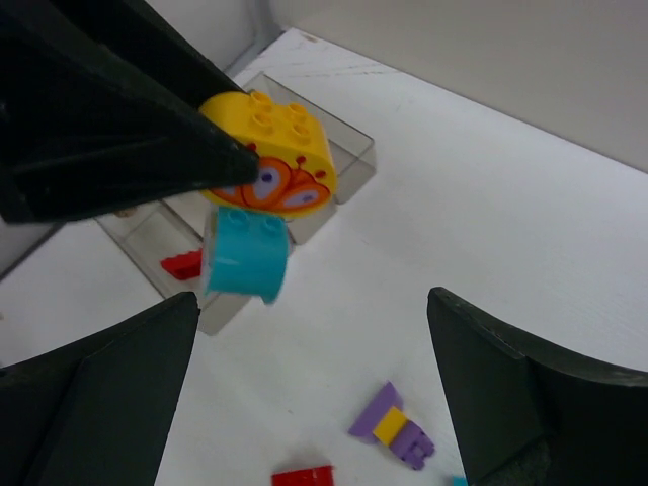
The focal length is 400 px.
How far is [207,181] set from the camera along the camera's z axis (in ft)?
0.507

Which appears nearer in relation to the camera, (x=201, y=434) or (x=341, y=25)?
(x=201, y=434)

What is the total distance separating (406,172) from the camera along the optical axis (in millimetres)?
542

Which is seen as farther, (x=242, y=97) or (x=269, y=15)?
(x=269, y=15)

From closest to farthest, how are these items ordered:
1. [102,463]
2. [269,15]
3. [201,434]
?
[102,463] → [201,434] → [269,15]

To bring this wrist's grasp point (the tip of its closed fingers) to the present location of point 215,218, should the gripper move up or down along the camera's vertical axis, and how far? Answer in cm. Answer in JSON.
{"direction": "up", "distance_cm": 3.1}

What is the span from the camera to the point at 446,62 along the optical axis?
0.562 meters

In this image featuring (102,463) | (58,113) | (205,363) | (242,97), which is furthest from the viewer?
(205,363)

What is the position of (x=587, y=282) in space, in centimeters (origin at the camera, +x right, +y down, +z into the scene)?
(28.5, 4.1, 43.1)

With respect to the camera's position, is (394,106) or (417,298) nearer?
(417,298)

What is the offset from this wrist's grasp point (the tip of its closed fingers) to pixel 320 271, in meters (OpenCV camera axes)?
(-0.002, 0.013, 0.349)

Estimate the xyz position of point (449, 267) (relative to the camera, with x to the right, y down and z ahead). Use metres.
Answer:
(0.144, 0.026, 0.469)

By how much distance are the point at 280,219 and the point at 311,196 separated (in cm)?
1.7

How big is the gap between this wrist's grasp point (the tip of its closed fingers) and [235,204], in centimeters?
5.7

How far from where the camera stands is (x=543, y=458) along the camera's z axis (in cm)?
7.1

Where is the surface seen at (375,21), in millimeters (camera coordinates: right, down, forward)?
(74, -337, 596)

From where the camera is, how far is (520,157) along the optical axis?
1.702ft

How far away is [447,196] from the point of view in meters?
0.513

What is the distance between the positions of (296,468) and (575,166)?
1.583 ft

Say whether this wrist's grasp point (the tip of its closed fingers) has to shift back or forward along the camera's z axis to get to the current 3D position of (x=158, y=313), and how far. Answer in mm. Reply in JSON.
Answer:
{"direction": "back", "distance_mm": 31}

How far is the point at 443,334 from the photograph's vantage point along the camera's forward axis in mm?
128

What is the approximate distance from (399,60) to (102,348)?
2.094ft

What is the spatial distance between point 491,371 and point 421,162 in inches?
19.05

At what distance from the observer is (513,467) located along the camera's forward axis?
0.082 meters

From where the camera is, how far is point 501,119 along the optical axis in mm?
552

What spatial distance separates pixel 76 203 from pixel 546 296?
44.5 cm

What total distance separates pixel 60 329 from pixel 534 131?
2.265ft
